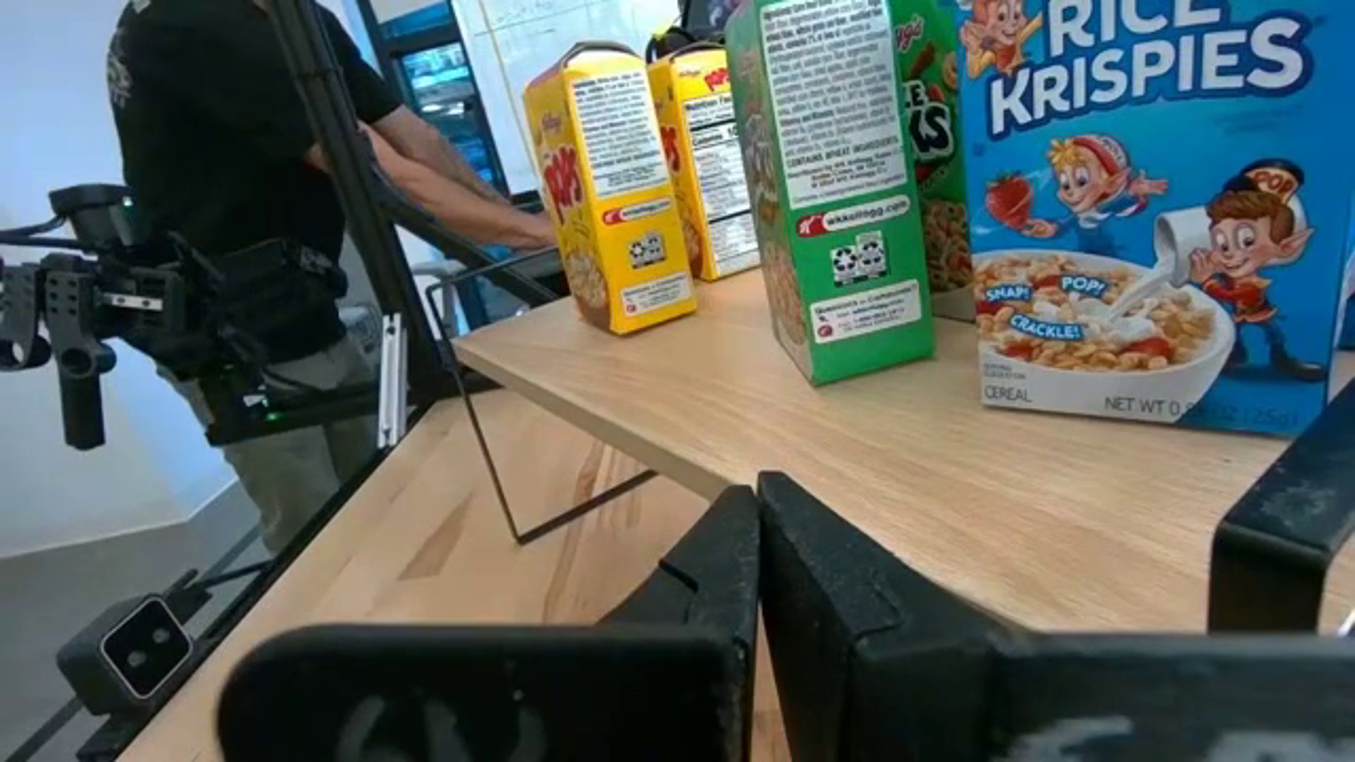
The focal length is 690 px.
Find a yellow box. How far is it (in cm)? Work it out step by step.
Pixel: (689, 75)
Edge pixels: (684, 49), (723, 276)
Apparent size = √((723 - 684)² + (276 - 49)²) = 230 px
True size ≈ 12.5 cm
Depth = focal length × true size / apparent size = 690 × 12.5 / 230 = 37.5 cm
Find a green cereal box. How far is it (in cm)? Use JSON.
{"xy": [934, 130], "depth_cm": 24.1}
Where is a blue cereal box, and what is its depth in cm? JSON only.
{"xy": [1159, 147], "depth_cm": 15.0}
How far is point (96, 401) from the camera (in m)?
0.656
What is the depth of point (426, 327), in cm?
77.7
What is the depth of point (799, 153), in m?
0.202
